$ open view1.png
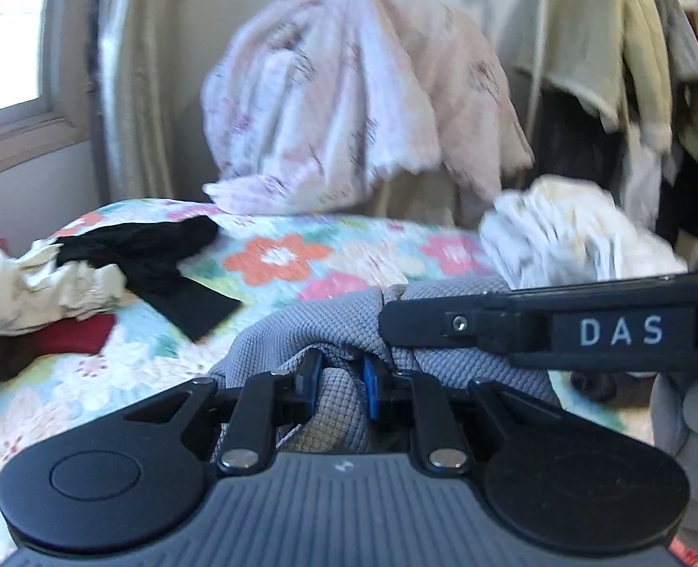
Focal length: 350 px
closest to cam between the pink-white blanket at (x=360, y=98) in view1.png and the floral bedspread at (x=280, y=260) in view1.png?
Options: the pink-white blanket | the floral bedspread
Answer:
the floral bedspread
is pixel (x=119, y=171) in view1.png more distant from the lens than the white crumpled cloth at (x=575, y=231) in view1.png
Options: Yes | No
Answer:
Yes
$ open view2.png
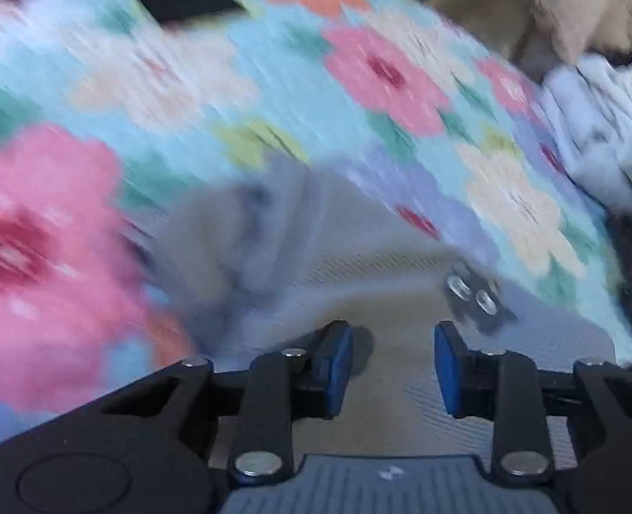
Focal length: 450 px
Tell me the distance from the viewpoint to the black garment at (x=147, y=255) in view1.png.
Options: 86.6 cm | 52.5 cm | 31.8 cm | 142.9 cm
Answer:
52.5 cm
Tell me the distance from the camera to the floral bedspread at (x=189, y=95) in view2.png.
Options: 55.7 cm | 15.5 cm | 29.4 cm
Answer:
29.4 cm
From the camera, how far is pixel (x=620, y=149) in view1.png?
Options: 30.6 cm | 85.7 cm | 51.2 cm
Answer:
85.7 cm
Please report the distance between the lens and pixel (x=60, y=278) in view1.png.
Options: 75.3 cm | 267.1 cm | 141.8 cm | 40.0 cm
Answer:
40.0 cm
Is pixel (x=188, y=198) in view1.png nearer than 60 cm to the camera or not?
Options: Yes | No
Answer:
No
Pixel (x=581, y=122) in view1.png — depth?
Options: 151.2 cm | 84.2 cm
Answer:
84.2 cm
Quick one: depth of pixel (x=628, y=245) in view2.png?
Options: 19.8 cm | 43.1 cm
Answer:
43.1 cm
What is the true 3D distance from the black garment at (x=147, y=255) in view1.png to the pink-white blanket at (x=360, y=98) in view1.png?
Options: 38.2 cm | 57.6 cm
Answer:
57.6 cm
